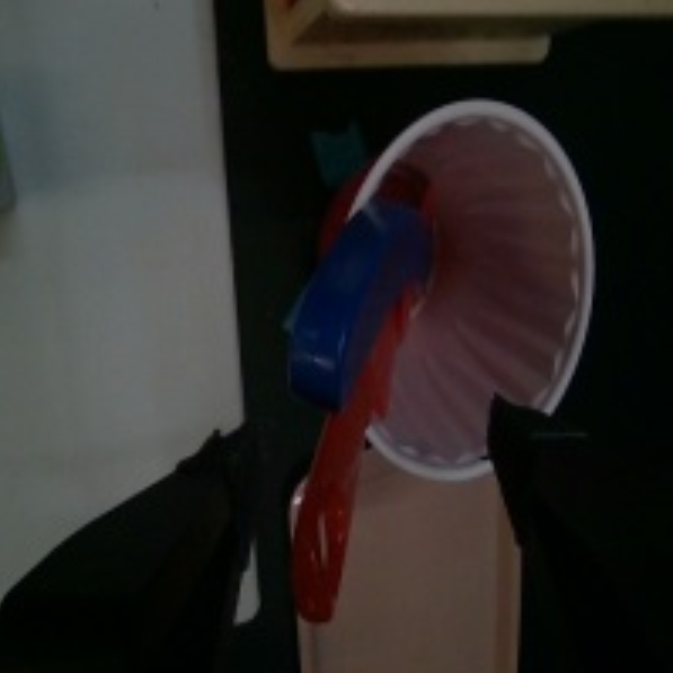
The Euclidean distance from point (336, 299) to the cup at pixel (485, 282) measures 14.4 cm.
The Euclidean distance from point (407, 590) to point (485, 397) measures 15.1 cm.
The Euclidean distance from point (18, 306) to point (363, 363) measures 18.5 cm.
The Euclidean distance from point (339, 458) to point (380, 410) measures 6.9 cm.
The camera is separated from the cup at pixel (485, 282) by 26.4 cm.
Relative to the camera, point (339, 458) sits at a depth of 14.3 cm.
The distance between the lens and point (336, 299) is 14.2 cm.
